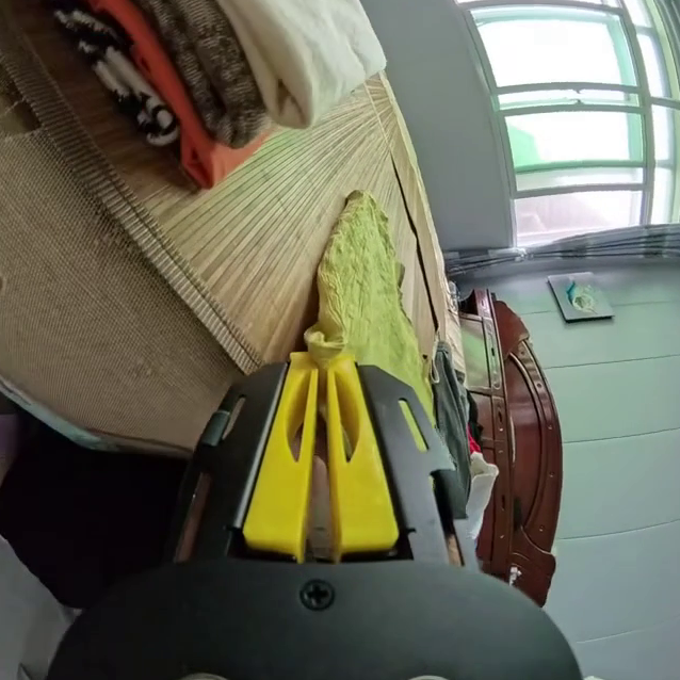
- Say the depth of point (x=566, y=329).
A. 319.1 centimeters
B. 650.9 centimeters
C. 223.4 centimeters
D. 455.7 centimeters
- C.
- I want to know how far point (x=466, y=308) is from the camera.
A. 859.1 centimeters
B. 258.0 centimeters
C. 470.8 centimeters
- B.
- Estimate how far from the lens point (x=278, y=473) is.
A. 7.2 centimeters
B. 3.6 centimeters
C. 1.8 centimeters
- A.
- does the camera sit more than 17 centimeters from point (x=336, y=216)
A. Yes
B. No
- A.
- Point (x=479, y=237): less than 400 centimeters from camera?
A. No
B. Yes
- B.
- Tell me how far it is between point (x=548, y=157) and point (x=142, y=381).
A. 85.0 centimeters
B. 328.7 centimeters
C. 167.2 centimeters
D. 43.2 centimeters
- B.
